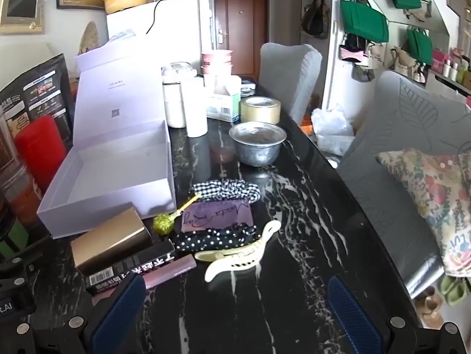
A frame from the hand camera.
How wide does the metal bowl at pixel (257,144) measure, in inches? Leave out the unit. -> 3.0
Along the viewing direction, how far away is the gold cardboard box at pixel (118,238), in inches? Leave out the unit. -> 9.0
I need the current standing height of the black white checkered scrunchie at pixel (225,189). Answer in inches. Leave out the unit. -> 1.5
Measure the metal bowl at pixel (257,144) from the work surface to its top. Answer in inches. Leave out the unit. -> 2.2
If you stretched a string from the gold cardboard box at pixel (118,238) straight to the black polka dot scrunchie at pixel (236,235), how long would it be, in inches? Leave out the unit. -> 5.5
